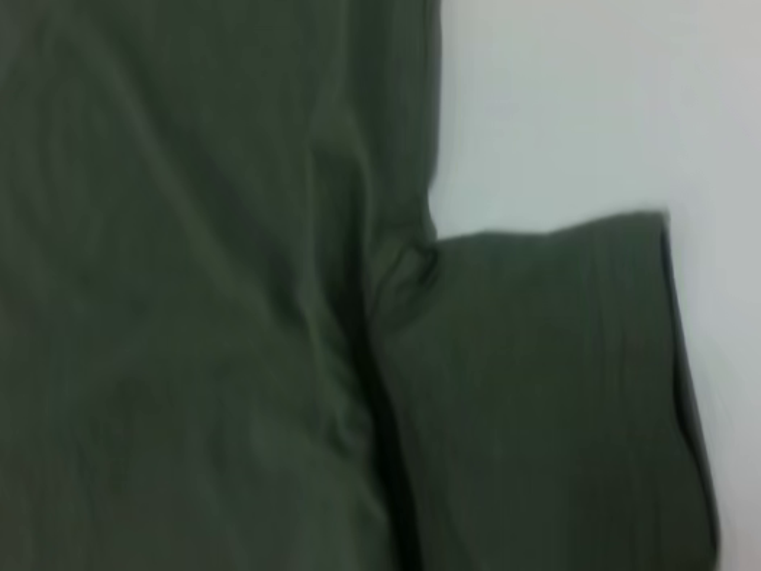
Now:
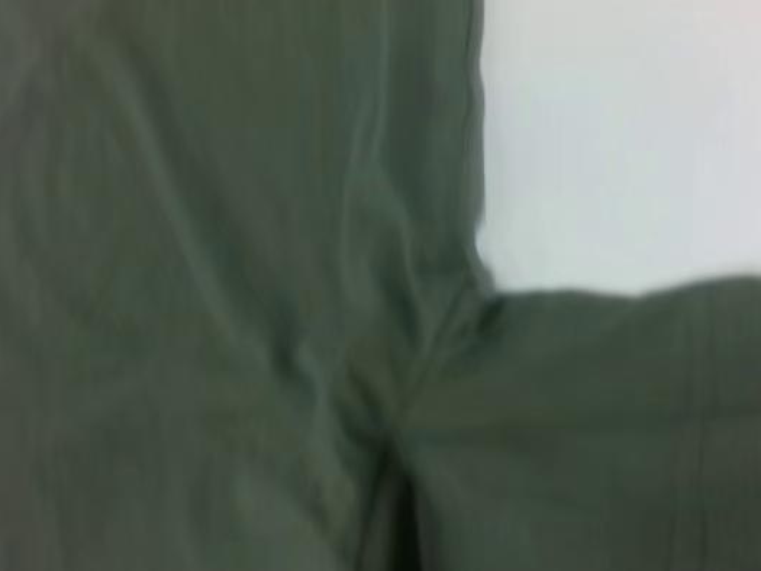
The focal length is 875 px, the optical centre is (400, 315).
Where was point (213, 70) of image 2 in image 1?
[183, 17]
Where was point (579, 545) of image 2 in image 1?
[578, 442]
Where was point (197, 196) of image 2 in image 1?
[180, 146]
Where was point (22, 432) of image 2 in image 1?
[34, 396]
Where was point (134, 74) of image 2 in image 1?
[105, 31]
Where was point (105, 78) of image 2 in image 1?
[77, 38]
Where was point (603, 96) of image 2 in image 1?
[571, 1]
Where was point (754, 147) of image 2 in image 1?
[722, 36]
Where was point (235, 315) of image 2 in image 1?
[229, 259]
